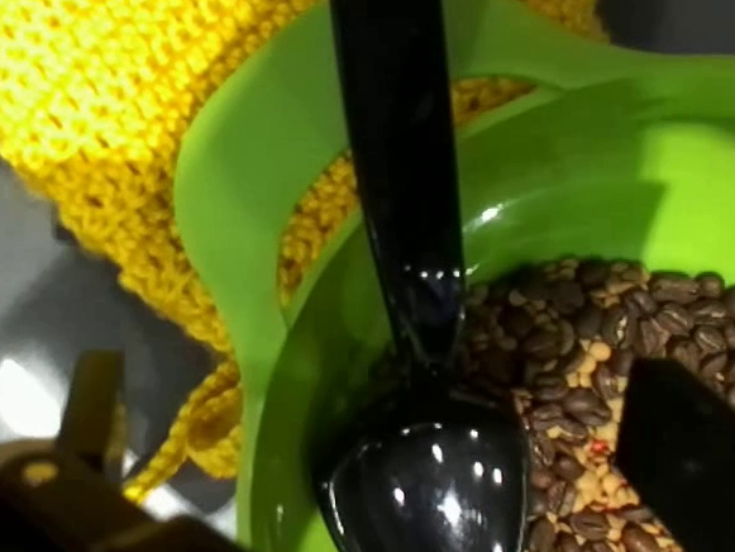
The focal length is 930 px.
Operator: How far is pixel (90,28) from me, looking through this camera? No need to be exact.
Robot: 25 centimeters or so.
Operator: What's the z-distance of pixel (572,310) from the camera? No need to be exact.
Robot: Pixel (572,310) sits about 27 centimeters away.
Operator: Can you tell how far pixel (494,94) is from the camera? No need to be exact.
Robot: I'd estimate 21 centimeters.
Operator: Pixel (524,445) is less than 50 centimeters from camera, true? Answer yes or no.
Robot: Yes.
Operator: Estimate the camera's range to pixel (142,477). No need to be exact.
Robot: Maybe 28 centimeters.
Operator: What's the z-distance of pixel (233,66) from the camera? No need to be exact.
Robot: It's about 26 centimeters away.
Operator: How far away does pixel (563,300) sit from the point where this was shot? No need to be exact.
Robot: Roughly 27 centimeters from the viewpoint.
Operator: In three-dimensional space, how far apart are pixel (142,477) and pixel (90,28)? No need to be exact.
Robot: Around 14 centimeters, point to point.
